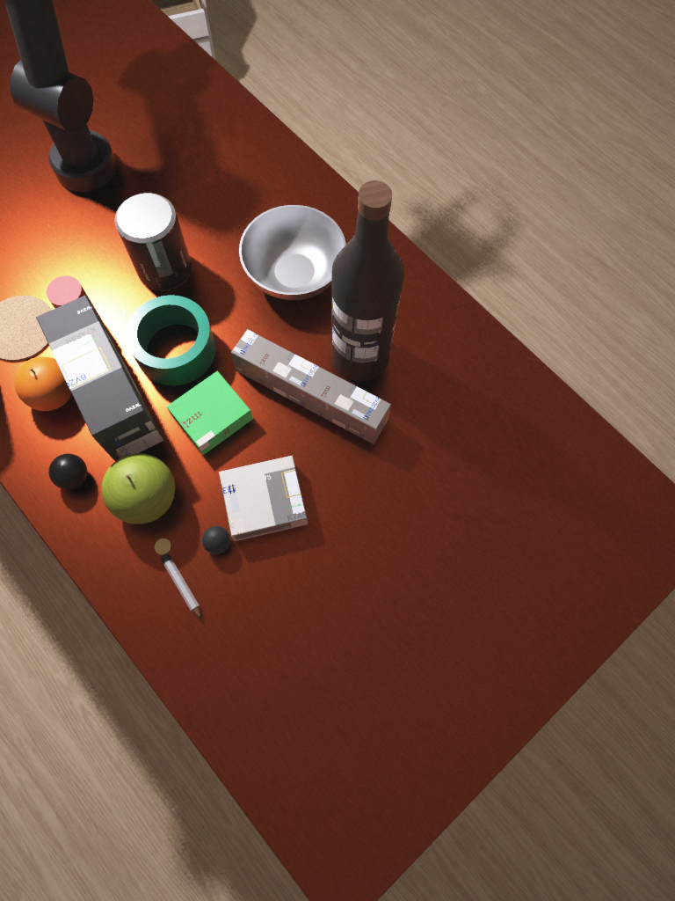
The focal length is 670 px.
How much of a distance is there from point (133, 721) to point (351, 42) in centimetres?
205.8

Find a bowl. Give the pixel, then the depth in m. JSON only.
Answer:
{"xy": [291, 251], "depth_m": 0.926}

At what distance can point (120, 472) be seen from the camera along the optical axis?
2.437ft

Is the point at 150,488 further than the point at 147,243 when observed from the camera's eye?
No

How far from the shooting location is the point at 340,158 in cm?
197.6

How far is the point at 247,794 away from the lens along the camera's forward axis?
70.2 cm

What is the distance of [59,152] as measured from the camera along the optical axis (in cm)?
92.3

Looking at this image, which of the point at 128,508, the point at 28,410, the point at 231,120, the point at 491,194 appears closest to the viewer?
the point at 128,508

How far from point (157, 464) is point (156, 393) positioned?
5.21 inches

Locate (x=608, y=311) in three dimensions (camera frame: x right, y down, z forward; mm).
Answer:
(732, -376, 1811)

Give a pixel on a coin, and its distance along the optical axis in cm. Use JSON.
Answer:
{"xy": [163, 546], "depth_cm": 78.7}

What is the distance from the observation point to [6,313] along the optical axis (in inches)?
34.96

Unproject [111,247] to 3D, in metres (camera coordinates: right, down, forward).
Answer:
(-0.314, -0.281, 0.930)

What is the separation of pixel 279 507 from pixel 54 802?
104.6 cm

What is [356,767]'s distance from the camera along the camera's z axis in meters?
0.711

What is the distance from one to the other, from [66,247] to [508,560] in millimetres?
721

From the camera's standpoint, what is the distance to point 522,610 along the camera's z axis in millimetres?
769

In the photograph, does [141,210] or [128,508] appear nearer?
[128,508]

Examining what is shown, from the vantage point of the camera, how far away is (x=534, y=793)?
1.411 metres
